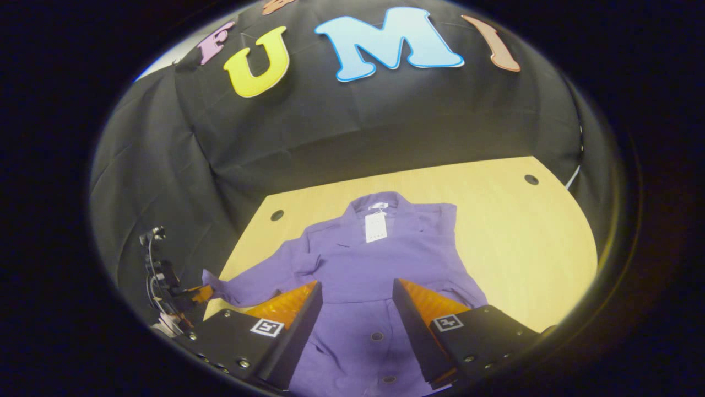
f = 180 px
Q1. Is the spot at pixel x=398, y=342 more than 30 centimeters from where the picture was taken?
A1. Nope

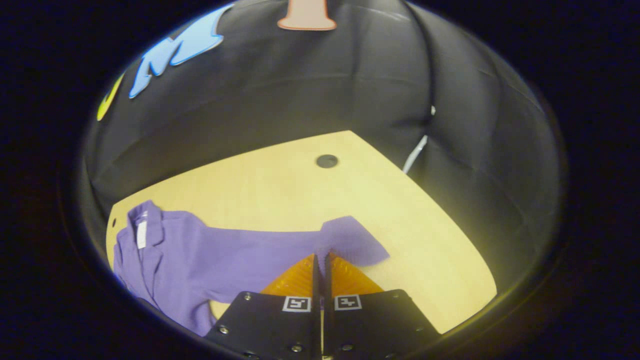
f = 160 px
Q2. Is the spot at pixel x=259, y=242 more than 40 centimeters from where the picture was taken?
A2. Nope

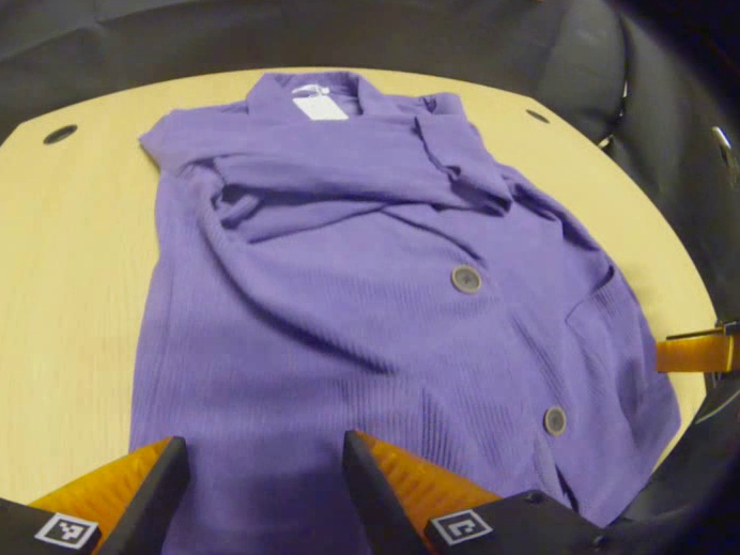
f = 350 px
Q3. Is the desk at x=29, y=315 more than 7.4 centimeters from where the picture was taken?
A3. Yep

